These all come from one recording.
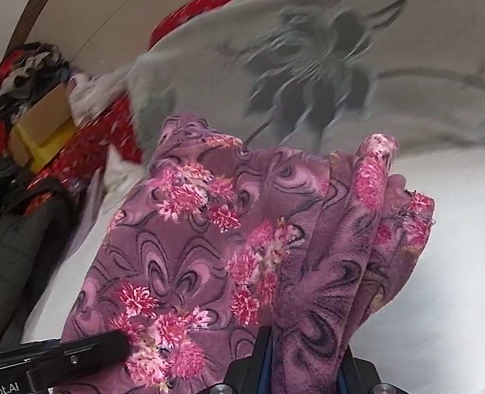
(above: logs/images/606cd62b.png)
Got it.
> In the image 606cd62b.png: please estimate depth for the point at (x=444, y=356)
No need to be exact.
It's 135 millimetres away.
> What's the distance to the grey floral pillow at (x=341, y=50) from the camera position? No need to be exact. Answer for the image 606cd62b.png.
Maybe 281 millimetres.
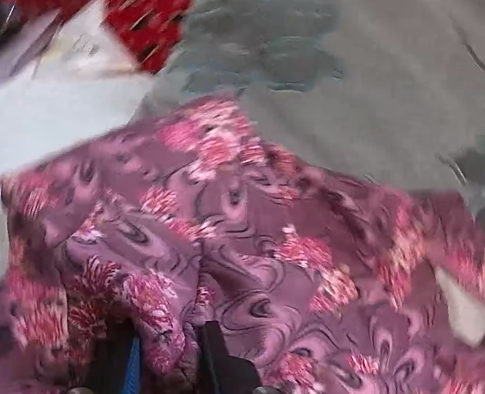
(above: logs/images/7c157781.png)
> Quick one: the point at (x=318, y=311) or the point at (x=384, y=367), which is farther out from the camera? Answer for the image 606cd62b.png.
That would be the point at (x=384, y=367).
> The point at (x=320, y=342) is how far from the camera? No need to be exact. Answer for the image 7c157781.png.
Around 156 millimetres.
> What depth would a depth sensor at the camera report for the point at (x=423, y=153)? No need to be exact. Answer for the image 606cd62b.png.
It's about 278 millimetres away.
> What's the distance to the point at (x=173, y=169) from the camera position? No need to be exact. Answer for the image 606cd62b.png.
202 millimetres from the camera.
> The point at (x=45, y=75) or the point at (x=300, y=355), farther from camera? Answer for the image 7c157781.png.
Farther: the point at (x=45, y=75)
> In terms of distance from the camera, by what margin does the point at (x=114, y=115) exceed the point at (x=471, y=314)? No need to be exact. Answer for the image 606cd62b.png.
552 millimetres more distance.
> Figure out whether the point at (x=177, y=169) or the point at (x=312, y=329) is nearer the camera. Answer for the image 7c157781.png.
The point at (x=312, y=329), I think.
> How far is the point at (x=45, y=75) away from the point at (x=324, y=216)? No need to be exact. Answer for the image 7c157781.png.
Close to 410 millimetres.
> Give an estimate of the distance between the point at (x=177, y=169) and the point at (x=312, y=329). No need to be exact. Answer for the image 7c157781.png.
I get 112 millimetres.
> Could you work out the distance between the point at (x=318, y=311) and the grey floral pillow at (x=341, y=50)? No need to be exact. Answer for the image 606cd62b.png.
They're about 288 millimetres apart.
